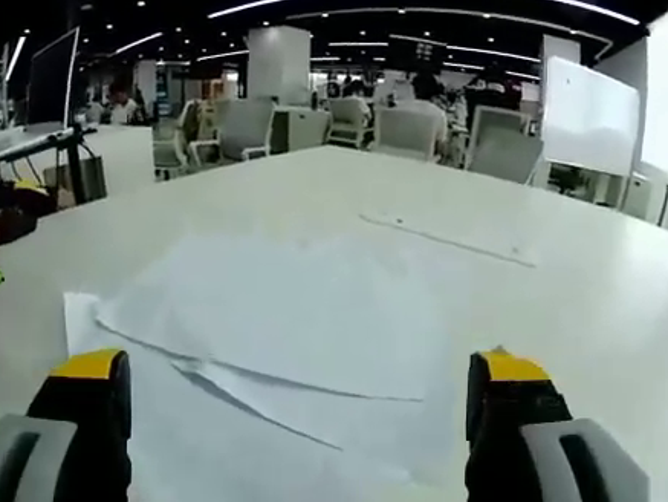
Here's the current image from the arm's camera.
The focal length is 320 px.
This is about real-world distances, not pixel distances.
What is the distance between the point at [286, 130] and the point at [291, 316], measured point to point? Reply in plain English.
My estimate is 147.4 in.
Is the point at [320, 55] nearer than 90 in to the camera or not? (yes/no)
No.
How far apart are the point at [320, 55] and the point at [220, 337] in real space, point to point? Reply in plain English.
Somewhere around 237.8 in.
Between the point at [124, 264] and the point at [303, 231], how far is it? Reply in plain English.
About 10.0 in apart.
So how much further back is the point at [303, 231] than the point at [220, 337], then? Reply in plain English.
Roughly 8.4 in.
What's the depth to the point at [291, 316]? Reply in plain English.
It's 11.7 in away.
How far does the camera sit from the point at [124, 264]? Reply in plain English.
13.2 in, roughly.
